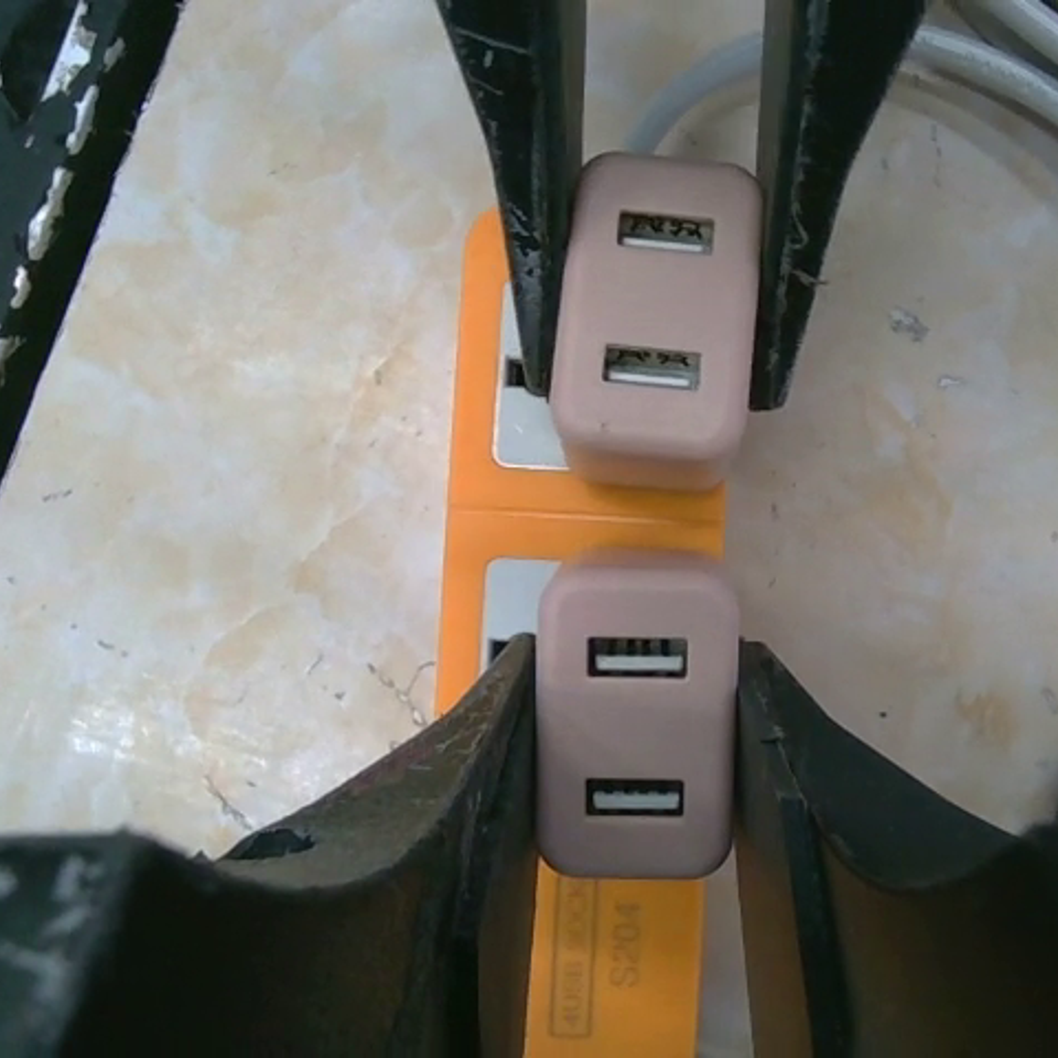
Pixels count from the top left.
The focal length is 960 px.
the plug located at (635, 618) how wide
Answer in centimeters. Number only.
2.5

